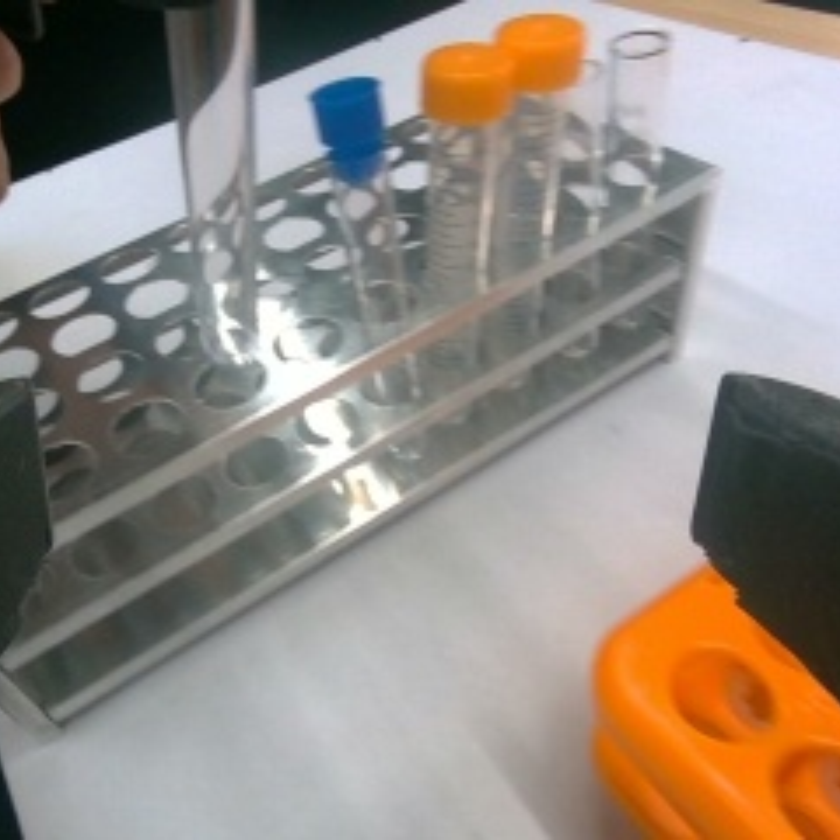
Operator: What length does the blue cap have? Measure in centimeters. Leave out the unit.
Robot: 2.2
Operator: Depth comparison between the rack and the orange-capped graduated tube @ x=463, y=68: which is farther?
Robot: rack
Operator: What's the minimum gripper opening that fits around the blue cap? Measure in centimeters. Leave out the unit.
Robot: 1.4
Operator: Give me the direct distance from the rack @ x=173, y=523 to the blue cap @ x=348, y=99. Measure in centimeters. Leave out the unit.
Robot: 11.4
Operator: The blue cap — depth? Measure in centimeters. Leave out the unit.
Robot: 16.6
